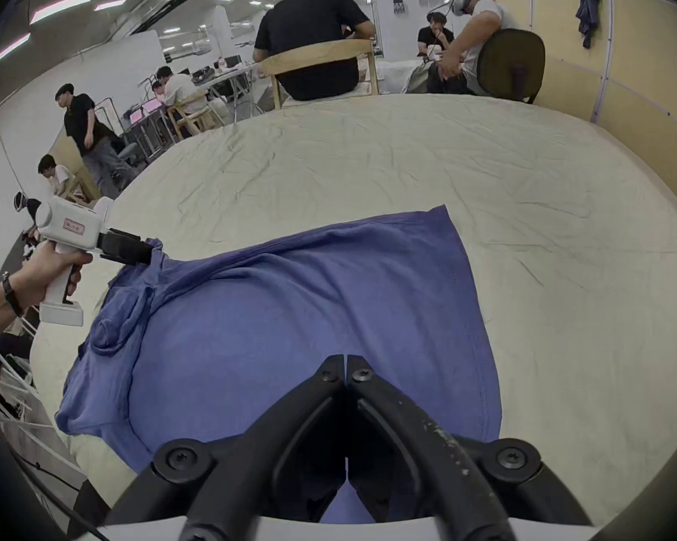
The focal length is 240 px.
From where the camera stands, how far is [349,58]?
72.1 cm

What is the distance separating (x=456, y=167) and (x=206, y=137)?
0.936 meters

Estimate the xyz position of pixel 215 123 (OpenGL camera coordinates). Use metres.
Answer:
(-1.986, 2.287, -2.985)

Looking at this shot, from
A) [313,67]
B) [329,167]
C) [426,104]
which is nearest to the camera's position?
[329,167]

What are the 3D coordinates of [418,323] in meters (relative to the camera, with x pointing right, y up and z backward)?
(0.069, -0.047, -0.198)

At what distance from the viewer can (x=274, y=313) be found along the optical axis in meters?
0.234

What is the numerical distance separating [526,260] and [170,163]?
3.352 ft

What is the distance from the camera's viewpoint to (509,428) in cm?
12.6

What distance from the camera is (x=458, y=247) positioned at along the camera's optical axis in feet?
0.775

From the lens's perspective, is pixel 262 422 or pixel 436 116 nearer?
pixel 262 422

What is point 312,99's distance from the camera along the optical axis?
99.3cm

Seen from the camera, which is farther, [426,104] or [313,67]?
[313,67]

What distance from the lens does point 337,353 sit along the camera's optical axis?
0.649 ft

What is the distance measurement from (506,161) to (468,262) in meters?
0.265

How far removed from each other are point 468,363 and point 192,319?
292 millimetres

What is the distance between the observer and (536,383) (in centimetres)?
13.9

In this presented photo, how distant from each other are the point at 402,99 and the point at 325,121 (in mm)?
284

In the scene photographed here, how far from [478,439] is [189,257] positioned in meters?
0.406

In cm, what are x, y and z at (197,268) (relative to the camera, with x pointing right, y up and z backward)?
(-18.1, 0.0, -27.5)

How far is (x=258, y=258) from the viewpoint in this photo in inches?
10.82

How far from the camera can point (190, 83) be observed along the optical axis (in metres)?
1.963

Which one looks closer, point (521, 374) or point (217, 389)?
point (521, 374)

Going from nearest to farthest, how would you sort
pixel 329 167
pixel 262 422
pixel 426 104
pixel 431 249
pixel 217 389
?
1. pixel 262 422
2. pixel 217 389
3. pixel 431 249
4. pixel 329 167
5. pixel 426 104
